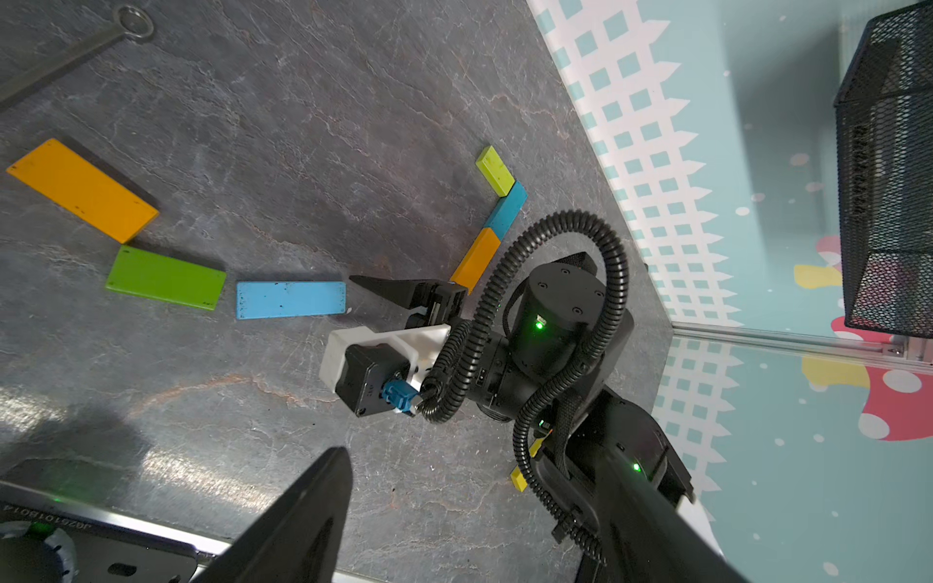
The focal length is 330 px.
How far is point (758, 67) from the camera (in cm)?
46.2
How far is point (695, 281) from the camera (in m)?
0.816
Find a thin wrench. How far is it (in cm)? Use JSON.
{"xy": [131, 25], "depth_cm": 23.0}
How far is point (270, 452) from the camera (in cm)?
29.2
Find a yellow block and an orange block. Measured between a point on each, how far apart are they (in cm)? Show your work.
Yellow block: at (490, 164), depth ≈ 43.8 cm
Orange block: at (468, 274), depth ≈ 41.7 cm
Gap in the image plane ≈ 14.1 cm
Depth gap = 43.8 − 41.7 = 2.1 cm
Straight-line distance = √(gap in the image plane² + depth gap²) = √(14.1² + 2.1²) = 14.3 cm
